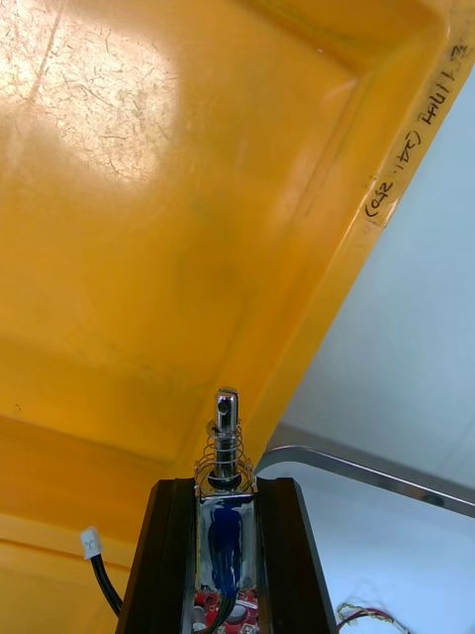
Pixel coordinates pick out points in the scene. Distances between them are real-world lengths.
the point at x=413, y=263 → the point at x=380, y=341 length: 2.2 inches
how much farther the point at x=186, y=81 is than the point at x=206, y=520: 4.3 inches
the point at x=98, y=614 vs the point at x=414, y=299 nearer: The point at x=414, y=299
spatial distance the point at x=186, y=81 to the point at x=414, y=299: 7.6 inches
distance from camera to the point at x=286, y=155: 8.7 inches
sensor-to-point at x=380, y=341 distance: 10.4 inches
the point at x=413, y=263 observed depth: 9.9 inches
